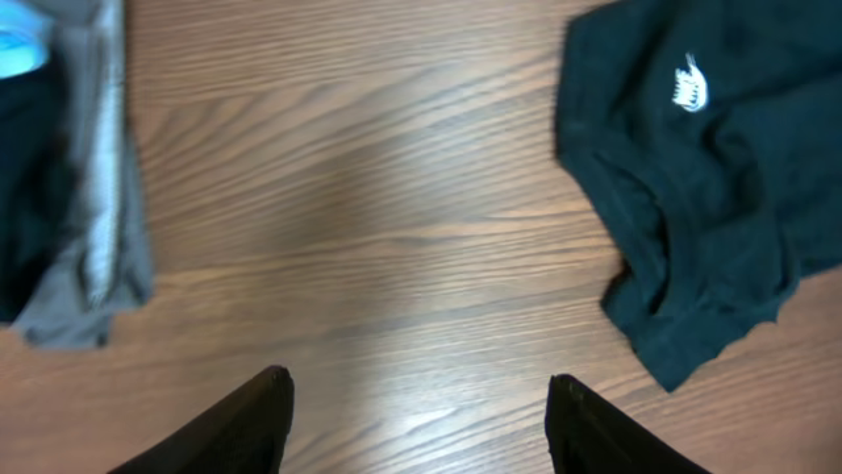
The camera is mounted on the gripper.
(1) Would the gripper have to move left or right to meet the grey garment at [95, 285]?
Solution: left
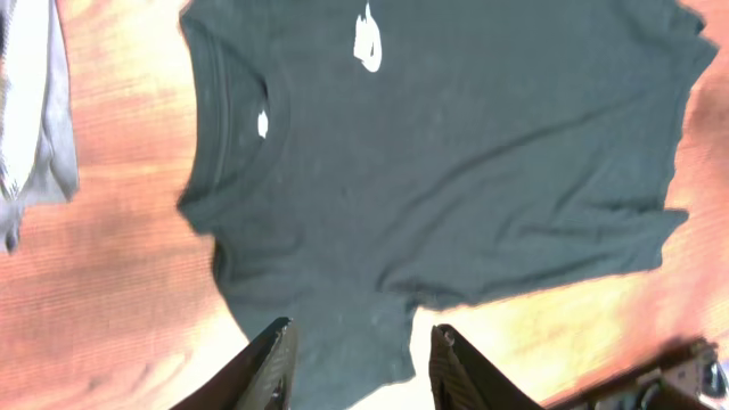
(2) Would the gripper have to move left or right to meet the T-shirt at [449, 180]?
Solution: right
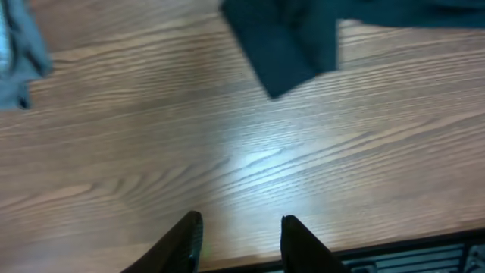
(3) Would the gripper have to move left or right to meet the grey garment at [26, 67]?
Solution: left
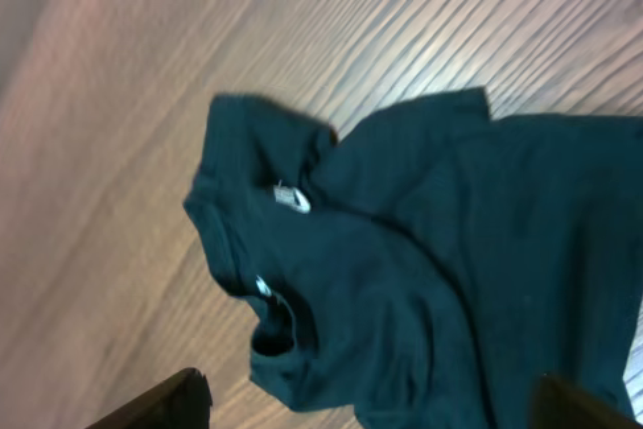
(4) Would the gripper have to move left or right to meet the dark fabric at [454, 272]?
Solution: right
